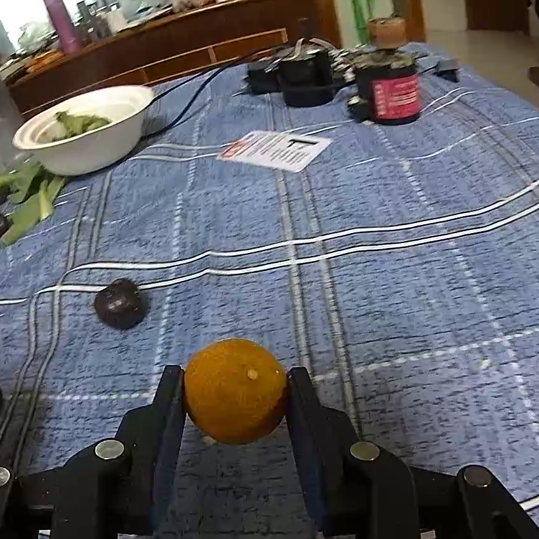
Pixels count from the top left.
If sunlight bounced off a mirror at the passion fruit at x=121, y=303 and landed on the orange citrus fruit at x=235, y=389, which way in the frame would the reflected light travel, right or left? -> right
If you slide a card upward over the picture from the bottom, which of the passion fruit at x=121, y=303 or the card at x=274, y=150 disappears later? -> the card
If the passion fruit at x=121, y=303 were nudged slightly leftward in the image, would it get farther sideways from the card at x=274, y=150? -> yes
